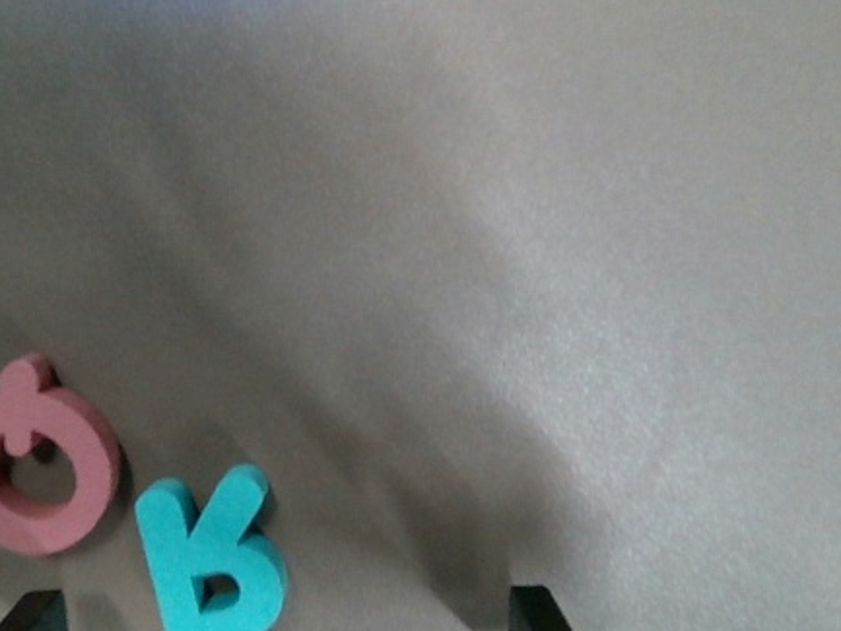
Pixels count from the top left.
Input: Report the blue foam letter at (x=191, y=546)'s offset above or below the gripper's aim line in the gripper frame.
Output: 0.018m up
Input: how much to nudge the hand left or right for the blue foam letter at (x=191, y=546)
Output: 0.019m to the left
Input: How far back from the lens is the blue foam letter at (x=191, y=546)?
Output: 0.147m
